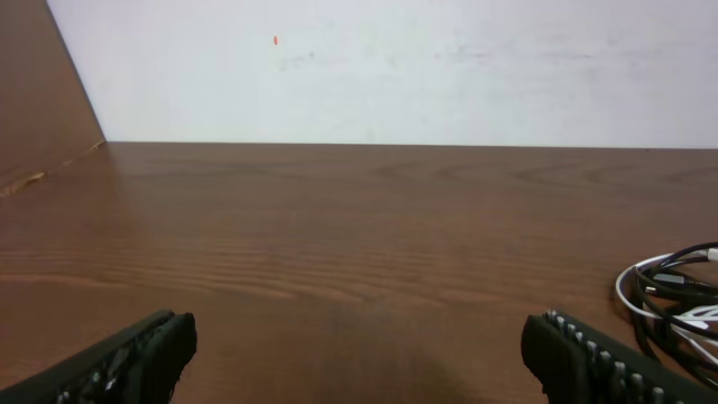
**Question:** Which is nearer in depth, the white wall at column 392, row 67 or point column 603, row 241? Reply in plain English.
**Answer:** The nearer one is point column 603, row 241.

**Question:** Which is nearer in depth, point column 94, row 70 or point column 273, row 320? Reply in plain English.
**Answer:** The nearer one is point column 273, row 320.

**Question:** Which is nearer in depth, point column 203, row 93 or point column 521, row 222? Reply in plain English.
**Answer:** The nearer one is point column 521, row 222.

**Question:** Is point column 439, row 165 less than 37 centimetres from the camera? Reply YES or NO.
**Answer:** NO

